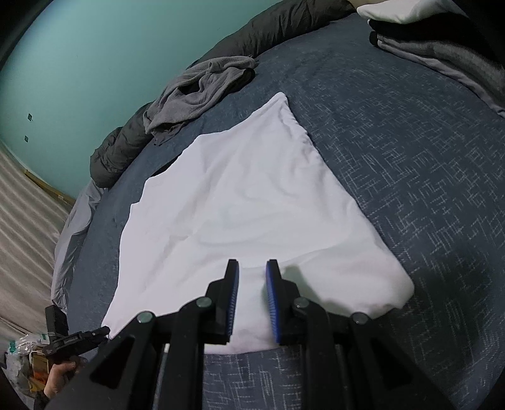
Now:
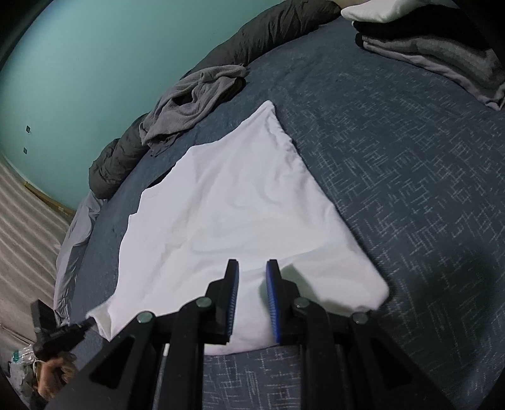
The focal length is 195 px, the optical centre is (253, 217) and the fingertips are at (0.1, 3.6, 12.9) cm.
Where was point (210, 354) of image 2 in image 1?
[220, 353]
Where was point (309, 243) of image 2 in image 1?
[330, 237]
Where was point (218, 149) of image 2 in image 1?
[228, 139]
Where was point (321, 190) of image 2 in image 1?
[340, 185]
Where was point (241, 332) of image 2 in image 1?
[255, 331]
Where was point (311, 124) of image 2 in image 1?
[326, 118]
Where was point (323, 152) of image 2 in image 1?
[340, 147]
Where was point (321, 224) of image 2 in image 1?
[342, 219]
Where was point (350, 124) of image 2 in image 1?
[367, 121]
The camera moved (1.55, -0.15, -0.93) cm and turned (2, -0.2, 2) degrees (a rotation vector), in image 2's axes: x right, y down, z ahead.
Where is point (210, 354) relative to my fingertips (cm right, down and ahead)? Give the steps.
In image 1: (220, 353)
Lens distortion: too large to triangulate
Estimated depth: about 14.5 cm
Right of the camera: about -4.0 cm
Down from the camera: about 12.7 cm
Offset = (right, down, depth) - fingertips = (-4.0, 12.7, 14.5) - (0.1, 3.6, 12.9) = (-4.1, 9.1, 1.6) cm
Between the fingers? no
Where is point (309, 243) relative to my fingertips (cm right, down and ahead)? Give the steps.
In image 1: (330, 237)
Lens distortion: too large to triangulate
Estimated depth: about 15.0 cm
Right of the camera: about 4.5 cm
Down from the camera: about 2.0 cm
Offset = (right, down, depth) - fingertips = (4.5, 2.0, 15.0) - (0.1, 3.6, 12.9) = (4.4, -1.6, 2.1) cm
Between the fingers? no
